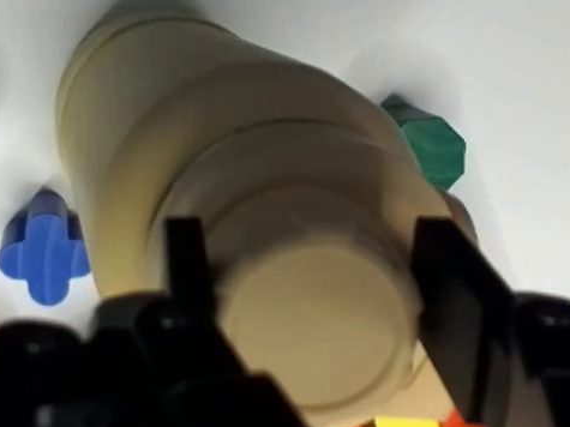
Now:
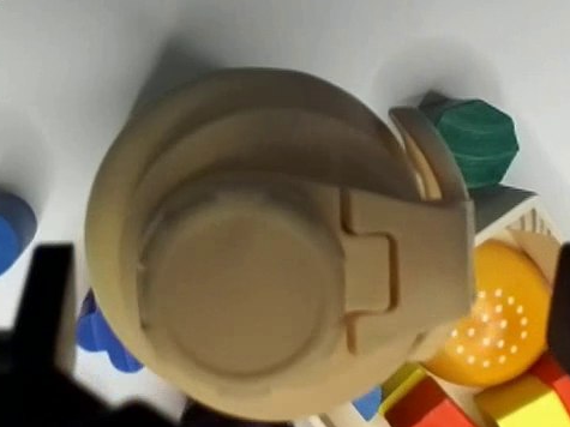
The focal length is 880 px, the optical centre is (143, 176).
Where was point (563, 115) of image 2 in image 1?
[507, 144]
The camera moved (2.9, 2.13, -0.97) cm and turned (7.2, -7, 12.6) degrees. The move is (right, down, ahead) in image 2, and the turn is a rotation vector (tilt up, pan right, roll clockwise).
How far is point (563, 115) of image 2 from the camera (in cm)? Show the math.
Match in image 1: (507, 144)
Lens distortion: small
With the camera's turn undone = (507, 144) rotated by (-7.2, 7, -12.6) degrees = (634, 160)
Shift in x = 634 - 563 = 71 px
Pixels from centre = 634 - 143 = 491 px
Depth = (focal length * move right - pixels from centre * move ahead) / shift = (880 * 2.9 - 491 * (-0.97)) / 71 = (2552 - (-476.27)) / 71 = 3028.27 / 71 = 42.7 cm
